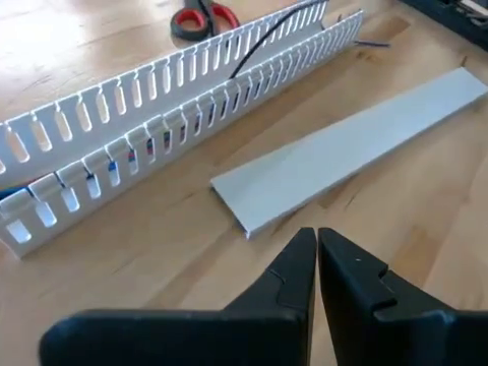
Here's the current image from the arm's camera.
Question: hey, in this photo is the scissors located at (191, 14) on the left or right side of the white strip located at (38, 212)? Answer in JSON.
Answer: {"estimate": "right"}

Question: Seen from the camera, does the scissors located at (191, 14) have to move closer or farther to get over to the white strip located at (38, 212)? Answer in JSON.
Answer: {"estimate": "closer"}

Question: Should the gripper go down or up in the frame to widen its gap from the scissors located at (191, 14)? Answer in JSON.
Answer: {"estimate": "down"}

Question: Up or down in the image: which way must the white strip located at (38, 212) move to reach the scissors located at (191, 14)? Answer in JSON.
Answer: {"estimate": "up"}

